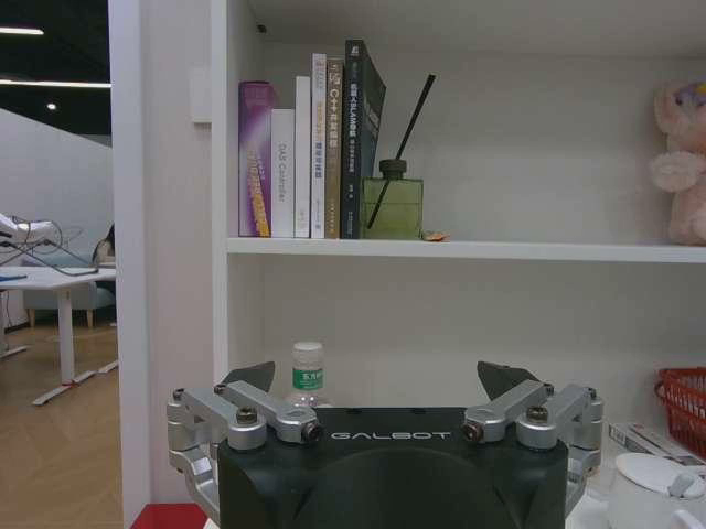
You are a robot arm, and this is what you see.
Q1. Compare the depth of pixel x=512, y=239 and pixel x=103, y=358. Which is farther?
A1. pixel x=103, y=358

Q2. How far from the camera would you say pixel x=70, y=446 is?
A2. about 213 centimeters

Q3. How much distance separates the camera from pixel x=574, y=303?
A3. about 79 centimeters

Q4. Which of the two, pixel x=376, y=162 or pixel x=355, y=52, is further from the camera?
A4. pixel x=376, y=162

